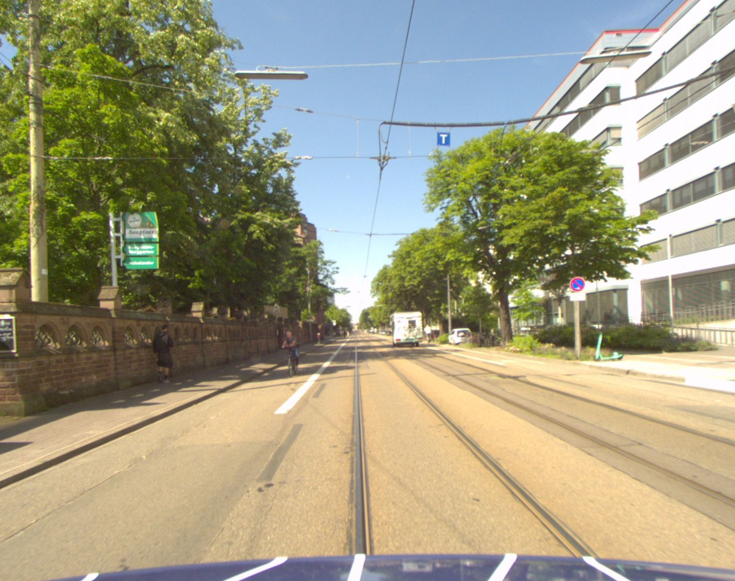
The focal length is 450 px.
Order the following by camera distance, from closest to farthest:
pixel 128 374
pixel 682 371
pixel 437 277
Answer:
pixel 128 374 < pixel 682 371 < pixel 437 277

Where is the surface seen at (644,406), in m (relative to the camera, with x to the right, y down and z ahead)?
(5.34, 2.25, 8.51)

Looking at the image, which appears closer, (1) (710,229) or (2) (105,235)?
(2) (105,235)

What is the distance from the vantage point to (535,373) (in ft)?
48.6

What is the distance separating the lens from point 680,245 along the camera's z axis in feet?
98.9

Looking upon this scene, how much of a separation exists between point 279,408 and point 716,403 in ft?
29.2

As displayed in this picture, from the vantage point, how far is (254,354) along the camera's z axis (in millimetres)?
27865

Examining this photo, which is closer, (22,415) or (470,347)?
(22,415)

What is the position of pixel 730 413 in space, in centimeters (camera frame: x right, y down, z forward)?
(636, 216, 776)

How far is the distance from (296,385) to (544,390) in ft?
24.5

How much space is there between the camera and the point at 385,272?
212 feet

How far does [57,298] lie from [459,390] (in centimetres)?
1207

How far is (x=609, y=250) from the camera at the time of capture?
62.7ft

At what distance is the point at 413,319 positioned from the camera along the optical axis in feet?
119

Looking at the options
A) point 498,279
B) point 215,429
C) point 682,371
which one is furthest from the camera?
point 498,279

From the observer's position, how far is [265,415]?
902cm

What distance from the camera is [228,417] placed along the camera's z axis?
9.05m

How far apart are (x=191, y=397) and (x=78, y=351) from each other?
9.47 feet

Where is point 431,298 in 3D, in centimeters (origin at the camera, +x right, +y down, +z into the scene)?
(668, 90, 4733)

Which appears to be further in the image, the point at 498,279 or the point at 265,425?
the point at 498,279

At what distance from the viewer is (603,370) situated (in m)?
15.3

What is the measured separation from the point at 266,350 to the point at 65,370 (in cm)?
2196

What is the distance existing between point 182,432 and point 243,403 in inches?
125
